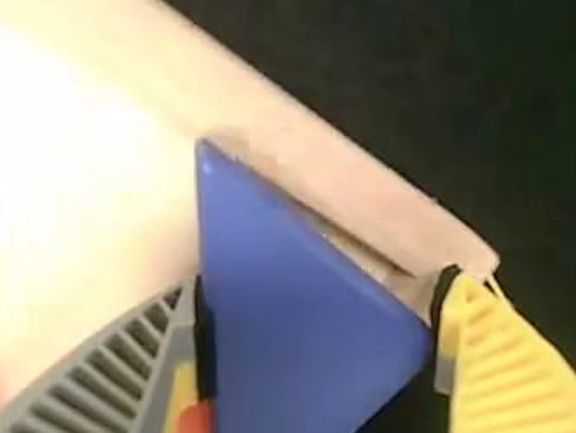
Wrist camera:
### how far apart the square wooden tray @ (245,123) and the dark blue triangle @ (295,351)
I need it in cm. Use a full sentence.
In the real scene, the square wooden tray @ (245,123) and the dark blue triangle @ (295,351) are separated by 3.4 centimeters, point to point.

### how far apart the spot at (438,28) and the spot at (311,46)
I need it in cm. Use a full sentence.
In the real scene, the spot at (438,28) and the spot at (311,46) are separated by 2.0 centimeters, point to point.

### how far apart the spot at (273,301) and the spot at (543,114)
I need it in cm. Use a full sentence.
In the real scene, the spot at (273,301) and the spot at (543,114) are separated by 5.4 centimeters, point to point.

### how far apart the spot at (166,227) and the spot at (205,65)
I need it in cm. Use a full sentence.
In the real scene, the spot at (166,227) and the spot at (205,65) are separated by 2.7 centimeters, point to point.

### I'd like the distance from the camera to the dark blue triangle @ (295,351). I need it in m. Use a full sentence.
In camera coordinates, the dark blue triangle @ (295,351) has a depth of 0.118 meters.

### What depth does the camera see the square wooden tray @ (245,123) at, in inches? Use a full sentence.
Seen from the camera, the square wooden tray @ (245,123) lies at a depth of 4.5 inches.

